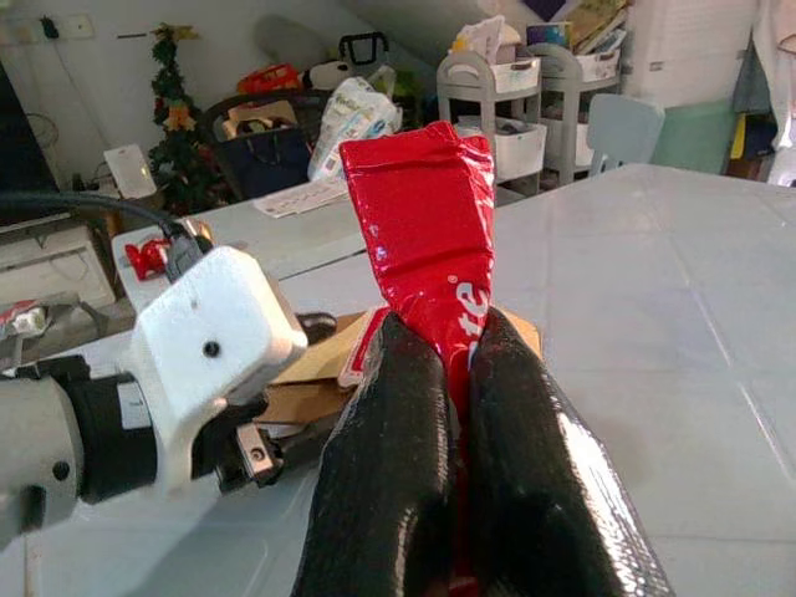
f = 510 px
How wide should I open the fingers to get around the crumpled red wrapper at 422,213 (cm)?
2.1

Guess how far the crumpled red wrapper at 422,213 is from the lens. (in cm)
9.3

